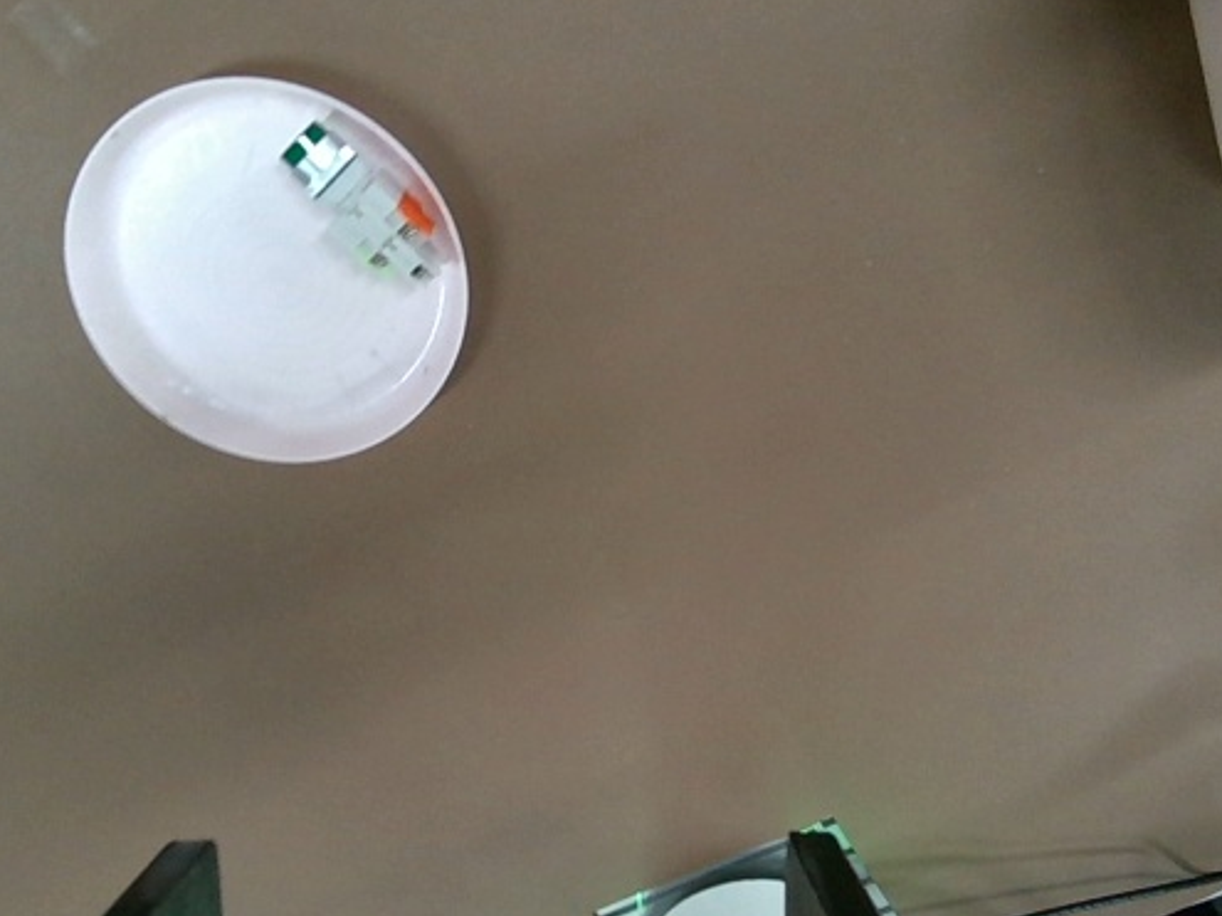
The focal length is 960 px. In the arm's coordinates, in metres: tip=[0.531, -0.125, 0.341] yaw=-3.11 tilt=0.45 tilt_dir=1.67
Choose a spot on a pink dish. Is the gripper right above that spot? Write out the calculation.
Pink dish: at (228, 312)
Where the gripper would land: (520, 256)
Offset right in the image ≈ -0.145 m
Offset up in the image ≈ -0.022 m
Image right, in the arm's axes = (cos(yaw), sin(yaw)) = (cos(-3.11), sin(-3.11)) = (-1.000, -0.032)
Image up, in the arm's axes = (-sin(yaw), cos(yaw)) = (0.032, -1.000)
Move = offset right × image right + offset up × image up = -0.145 × (-1.000, -0.032) + (-0.022) × (0.032, -1.000) = (0.144, 0.027) m
Target = tip + move = (0.531, -0.125) + (0.144, 0.027) = (0.675, -0.098) m
Distance to move = √(0.144² + 0.027²) = 0.147 m
Lined up (within 0.02 m)? 0.147 ≥ 0.02, so no
